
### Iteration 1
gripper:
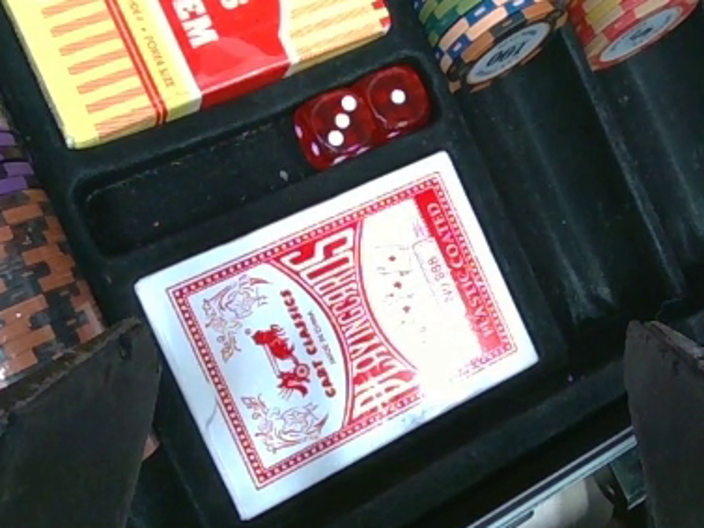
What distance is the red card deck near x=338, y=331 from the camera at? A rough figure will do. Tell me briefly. 210 mm.
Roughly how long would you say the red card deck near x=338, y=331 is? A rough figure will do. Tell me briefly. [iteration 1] Looks like 90 mm.

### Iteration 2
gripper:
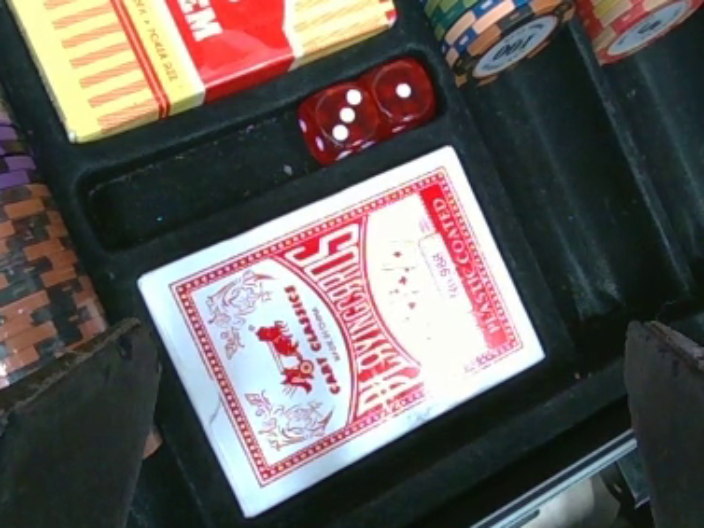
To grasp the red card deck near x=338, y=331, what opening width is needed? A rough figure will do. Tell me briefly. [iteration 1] 64 mm or so.
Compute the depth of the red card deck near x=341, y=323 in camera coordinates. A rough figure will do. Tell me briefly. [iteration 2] About 208 mm.
